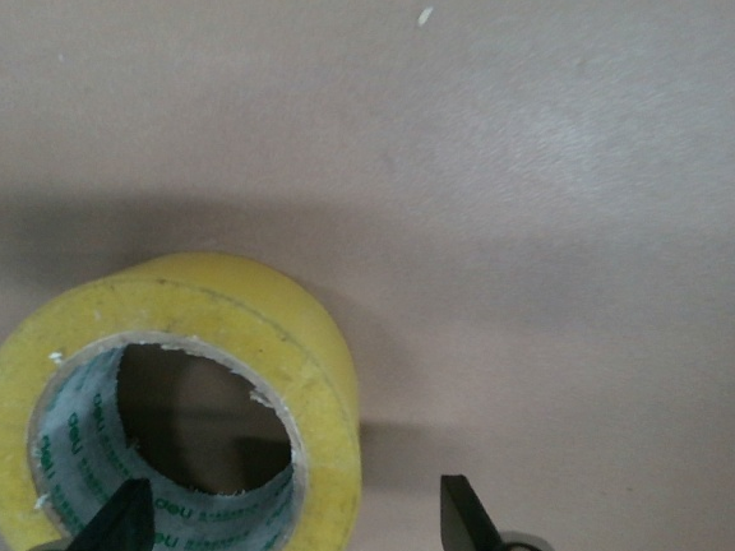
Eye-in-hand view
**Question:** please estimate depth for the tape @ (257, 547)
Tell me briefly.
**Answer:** Depth: 0.15 m.

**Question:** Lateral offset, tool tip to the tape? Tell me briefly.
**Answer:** My estimate is 0.01 m left.

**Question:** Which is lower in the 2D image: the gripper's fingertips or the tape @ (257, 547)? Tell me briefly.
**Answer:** The tape @ (257, 547) is lower in the 2D image.

